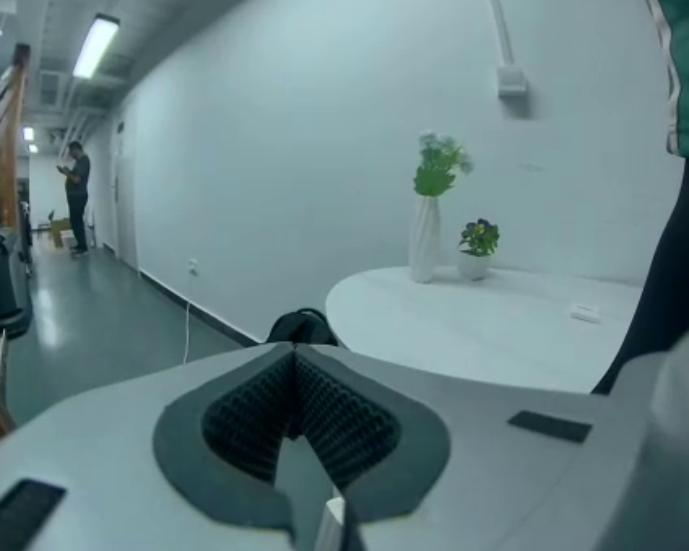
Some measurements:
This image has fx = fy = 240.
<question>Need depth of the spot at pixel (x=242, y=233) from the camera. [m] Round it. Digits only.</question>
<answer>1.23</answer>
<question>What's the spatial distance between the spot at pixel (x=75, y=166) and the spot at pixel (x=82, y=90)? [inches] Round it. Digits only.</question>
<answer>41</answer>
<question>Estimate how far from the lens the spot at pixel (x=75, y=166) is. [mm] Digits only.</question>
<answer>1730</answer>
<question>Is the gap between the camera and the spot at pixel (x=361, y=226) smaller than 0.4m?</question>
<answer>nope</answer>
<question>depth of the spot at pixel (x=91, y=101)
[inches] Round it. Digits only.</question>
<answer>66</answer>
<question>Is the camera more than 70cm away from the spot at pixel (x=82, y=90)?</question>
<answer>yep</answer>
